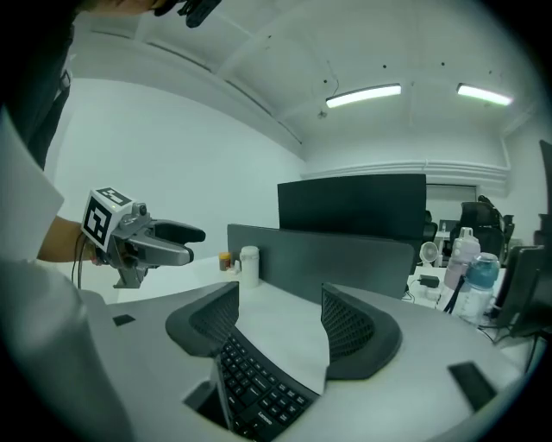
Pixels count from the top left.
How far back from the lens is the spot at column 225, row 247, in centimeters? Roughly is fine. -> 158 centimeters
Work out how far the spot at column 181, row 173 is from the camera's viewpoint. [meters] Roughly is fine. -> 1.16 meters
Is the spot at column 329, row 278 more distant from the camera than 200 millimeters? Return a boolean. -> true
